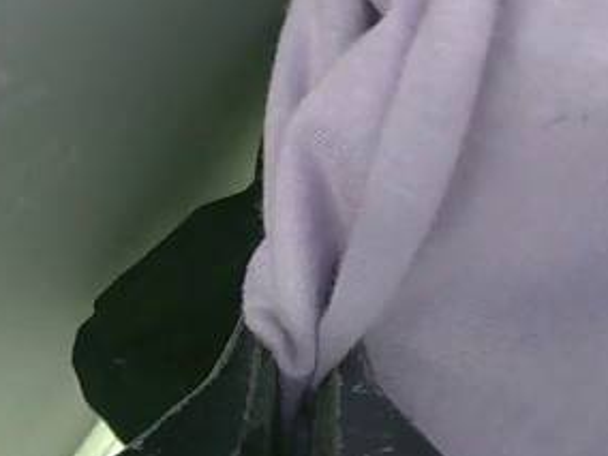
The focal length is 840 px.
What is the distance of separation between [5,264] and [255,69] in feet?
0.28

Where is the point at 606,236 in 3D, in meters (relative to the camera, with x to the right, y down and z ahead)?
(0.053, 0.002, 0.143)

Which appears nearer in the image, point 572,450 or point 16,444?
point 572,450

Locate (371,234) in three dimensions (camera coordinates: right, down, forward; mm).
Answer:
(10, 1, 120)

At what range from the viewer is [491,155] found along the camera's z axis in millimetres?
137

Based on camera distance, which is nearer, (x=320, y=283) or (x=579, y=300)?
(x=320, y=283)

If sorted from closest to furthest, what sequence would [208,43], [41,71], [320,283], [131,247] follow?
[320,283] → [41,71] → [208,43] → [131,247]

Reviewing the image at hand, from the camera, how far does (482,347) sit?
14.4 centimetres

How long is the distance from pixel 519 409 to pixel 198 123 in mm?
122

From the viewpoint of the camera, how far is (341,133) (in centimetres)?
12.2

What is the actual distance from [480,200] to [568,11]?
3.3cm

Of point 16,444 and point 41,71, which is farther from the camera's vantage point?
point 16,444

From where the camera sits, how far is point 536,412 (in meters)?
0.14

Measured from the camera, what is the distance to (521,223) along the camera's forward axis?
0.14 metres

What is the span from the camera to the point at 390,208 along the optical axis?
0.398 feet

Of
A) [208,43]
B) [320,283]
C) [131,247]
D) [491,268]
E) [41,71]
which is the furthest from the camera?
[131,247]

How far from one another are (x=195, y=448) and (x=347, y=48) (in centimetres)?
6.7

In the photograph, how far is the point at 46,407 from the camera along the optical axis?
0.26m

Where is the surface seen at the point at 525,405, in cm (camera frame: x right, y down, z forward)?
(3.9, 3.1, 14.5)

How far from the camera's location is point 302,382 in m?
0.11

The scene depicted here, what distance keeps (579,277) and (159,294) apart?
0.12m

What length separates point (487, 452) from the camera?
0.14 meters
